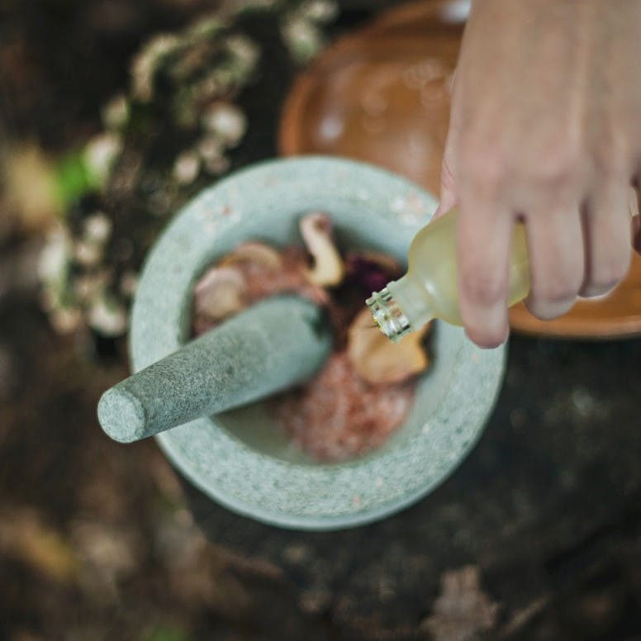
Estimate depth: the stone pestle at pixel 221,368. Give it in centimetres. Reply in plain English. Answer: Along the camera's viewing axis, the stone pestle at pixel 221,368 is 38.3 centimetres out.
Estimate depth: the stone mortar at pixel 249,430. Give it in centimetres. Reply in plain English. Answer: Along the camera's viewing axis, the stone mortar at pixel 249,430 is 44.0 centimetres out.
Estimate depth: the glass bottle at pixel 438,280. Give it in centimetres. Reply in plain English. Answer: Along the camera's viewing axis, the glass bottle at pixel 438,280 is 35.0 centimetres out.
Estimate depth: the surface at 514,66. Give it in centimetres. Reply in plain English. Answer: Along the camera's viewing axis, the surface at 514,66 is 33.3 centimetres out.
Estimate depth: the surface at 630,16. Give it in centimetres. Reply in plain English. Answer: Along the camera's viewing axis, the surface at 630,16 is 33.6 centimetres out.
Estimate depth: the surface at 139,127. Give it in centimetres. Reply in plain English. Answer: Along the camera's viewing axis, the surface at 139,127 is 54.5 centimetres out.
